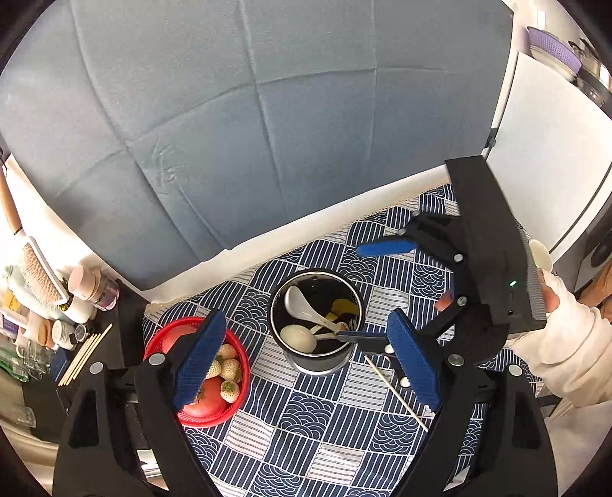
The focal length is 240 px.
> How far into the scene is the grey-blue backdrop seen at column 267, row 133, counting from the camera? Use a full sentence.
From the lens, the grey-blue backdrop seen at column 267, row 133 is about 32.2 centimetres away.
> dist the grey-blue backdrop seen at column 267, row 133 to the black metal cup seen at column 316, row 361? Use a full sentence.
The distance from the grey-blue backdrop seen at column 267, row 133 to the black metal cup seen at column 316, row 361 is 31.3 centimetres.
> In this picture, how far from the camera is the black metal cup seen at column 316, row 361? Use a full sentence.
The estimated depth of the black metal cup seen at column 316, row 361 from the camera is 22.1 centimetres.
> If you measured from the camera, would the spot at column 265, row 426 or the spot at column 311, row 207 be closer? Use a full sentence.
Depth-wise, of the spot at column 265, row 426 and the spot at column 311, row 207, the nearer is the spot at column 265, row 426.
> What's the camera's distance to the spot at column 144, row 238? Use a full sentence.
Along the camera's viewing axis, the spot at column 144, row 238 is 35.4 centimetres out.
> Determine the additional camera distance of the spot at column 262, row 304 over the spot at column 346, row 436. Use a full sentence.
The range offset of the spot at column 262, row 304 beyond the spot at column 346, row 436 is 14.1 centimetres.
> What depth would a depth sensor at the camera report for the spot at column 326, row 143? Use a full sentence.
From the viewpoint of this photo, the spot at column 326, row 143 is 38.5 centimetres away.
